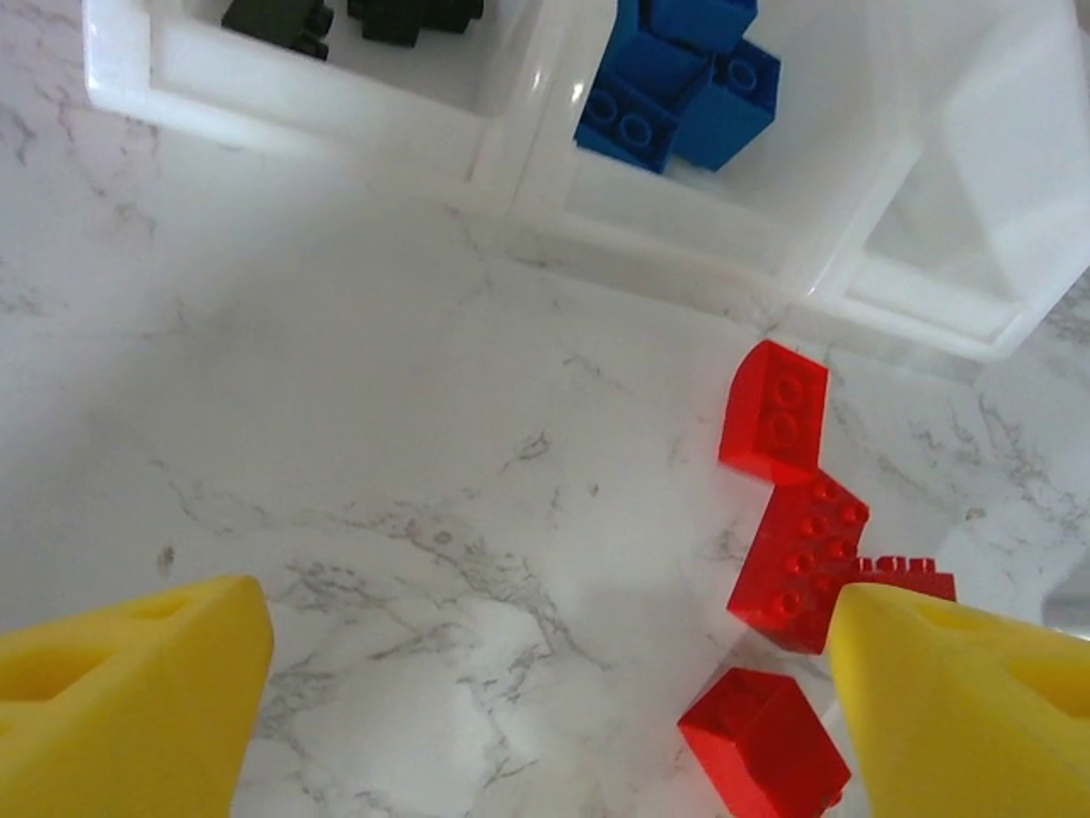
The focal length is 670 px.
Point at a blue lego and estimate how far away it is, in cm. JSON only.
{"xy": [728, 109], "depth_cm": 25.5}
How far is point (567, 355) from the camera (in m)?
0.248
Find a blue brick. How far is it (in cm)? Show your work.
Pixel: (702, 24)
Opposite edges: (649, 26), (748, 26)
Span in pixels = 748 − 649 = 99 px
Physical span ≈ 3.4 cm
Depth = focal length × physical span ÷ span in pixels = 670 × 3.4 ÷ 99 = 23.0 cm
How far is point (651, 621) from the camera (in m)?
0.236
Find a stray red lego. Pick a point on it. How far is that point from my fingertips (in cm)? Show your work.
Where the fingertips would meet: pixel (549, 614), depth ≈ 9.5 cm
Stray red lego: pixel (755, 733), depth ≈ 20.5 cm
Forward = object depth − fingertip depth = 20.5 − 9.5 = 11.0 cm
Right of the fingertips ≈ 6.5 cm
Down from the fingertips ≈ 7.2 cm
Total distance = √(forward² + right² + down²) = √(11.0² + 6.5² + 7.2²) = 14.7 cm
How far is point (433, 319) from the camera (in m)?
0.231
